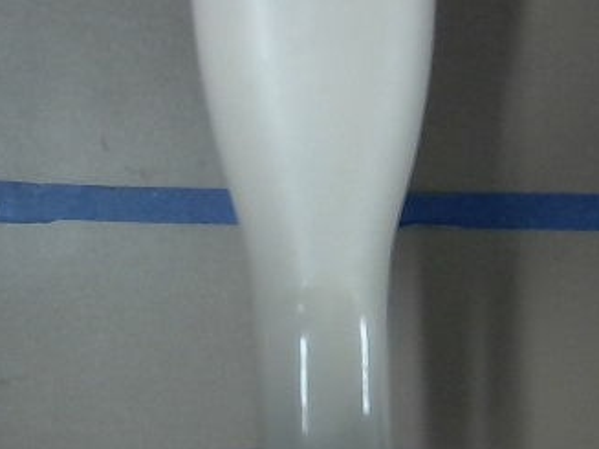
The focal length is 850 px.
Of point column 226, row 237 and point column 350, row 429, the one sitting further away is point column 226, row 237.
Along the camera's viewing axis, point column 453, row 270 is two hundred twenty-seven millimetres out.
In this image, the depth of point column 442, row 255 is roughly two hundred twenty-six millimetres.
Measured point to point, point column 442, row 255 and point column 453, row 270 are five millimetres apart.
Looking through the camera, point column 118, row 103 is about two hundred fourteen millimetres away.
